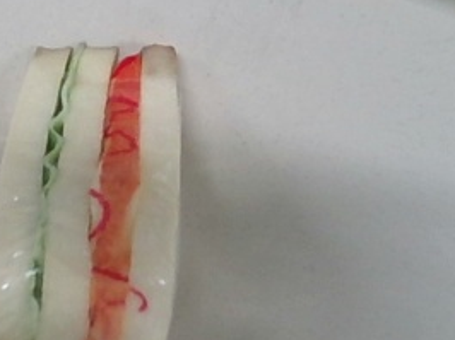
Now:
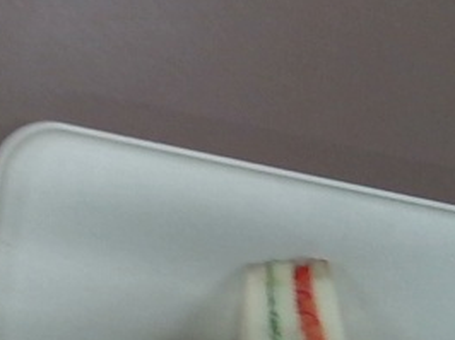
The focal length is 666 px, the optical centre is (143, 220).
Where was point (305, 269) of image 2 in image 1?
[134, 60]
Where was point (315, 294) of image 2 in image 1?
[142, 102]
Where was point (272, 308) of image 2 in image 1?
[58, 121]
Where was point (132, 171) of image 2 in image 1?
out of view
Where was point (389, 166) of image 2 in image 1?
out of view
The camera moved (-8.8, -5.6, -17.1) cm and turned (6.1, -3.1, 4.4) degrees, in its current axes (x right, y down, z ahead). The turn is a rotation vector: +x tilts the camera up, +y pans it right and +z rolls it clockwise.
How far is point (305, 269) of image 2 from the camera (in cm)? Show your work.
In image 1: (134, 60)
Lens distortion: small
With the camera's turn undone = (134, 60) rotated by (-6.1, 3.1, -4.4) degrees = (161, 133)
Disparity in x = 161 - 305 = -144 px
Pixels from centre = 161 - 143 = 18 px
Depth = (focal length * move right - pixels from centre * move ahead) / disparity = (666 * (-8.8) - 18 * (-17.1)) / (-144) = (-5860.8 - (-307.8)) / (-144) = -5553 / (-144) = 38.6 cm
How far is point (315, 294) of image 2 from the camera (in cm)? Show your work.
In image 1: (142, 102)
Lens distortion: small
With the camera's turn undone = (142, 102) rotated by (-6.1, 3.1, -4.4) degrees = (172, 173)
Disparity in x = 172 - 315 = -143 px
Pixels from centre = 172 - 143 = 29 px
Depth = (focal length * move right - pixels from centre * move ahead) / disparity = (666 * (-8.8) - 29 * (-17.1)) / (-143) = (-5860.8 - (-495.9)) / (-143) = -5364.9 / (-143) = 37.5 cm
